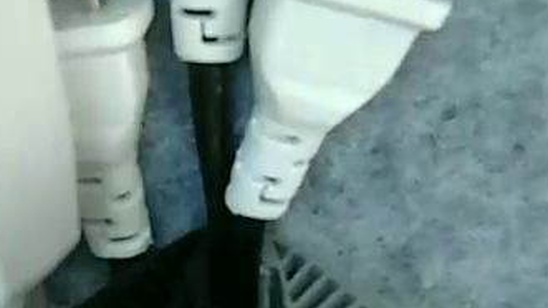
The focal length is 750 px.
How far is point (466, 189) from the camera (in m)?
0.121
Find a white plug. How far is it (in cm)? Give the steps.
Location: (338, 14)
Edge pixels: (251, 14), (419, 32)
Apparent size = sqrt((419 - 251)**2 + (32 - 14)**2) = 169 px
True size ~ 2.3 cm
Depth = focal length * true size / apparent size = 750 * 2.3 / 169 = 10.2 cm
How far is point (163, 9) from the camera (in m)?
0.111
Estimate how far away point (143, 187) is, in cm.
12.3
